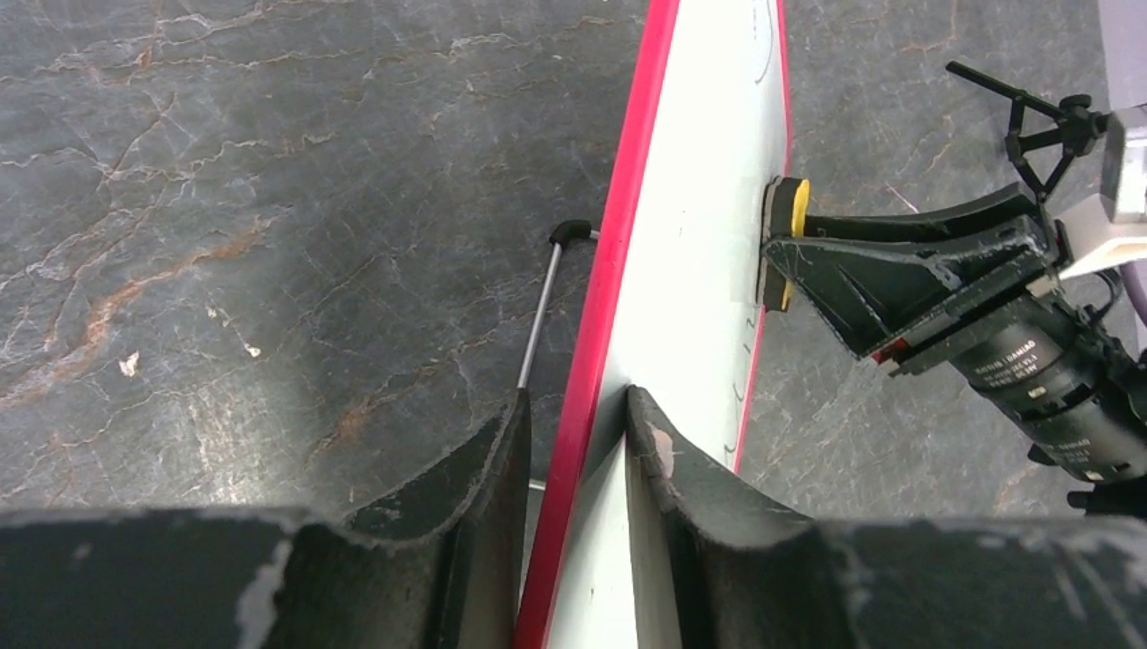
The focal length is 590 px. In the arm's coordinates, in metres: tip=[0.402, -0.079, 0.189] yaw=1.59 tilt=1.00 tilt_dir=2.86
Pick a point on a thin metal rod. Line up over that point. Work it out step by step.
Thin metal rod: at (555, 257)
Where the gripper would land: (439, 378)
Error right in the picture ≈ 0.066 m
Error up in the picture ≈ 0.069 m
Picture right, in the arm's axes = (cos(yaw), sin(yaw)) = (cos(1.59), sin(1.59)) = (-0.019, 1.000)
Picture up, in the arm's axes = (-sin(yaw), cos(yaw)) = (-1.000, -0.019)
Move = error right * picture right + error up * picture up = 0.066 * (-0.019, 1.000) + 0.069 * (-1.000, -0.019) = (-0.070, 0.065) m
Goal = tip + move = (0.402, -0.079) + (-0.070, 0.065) = (0.332, -0.014) m
Length of the move = sqrt((-0.070)^2 + 0.065^2) = 0.096 m
Already lined up (within 0.02 m)? 0.096 >= 0.02, so no
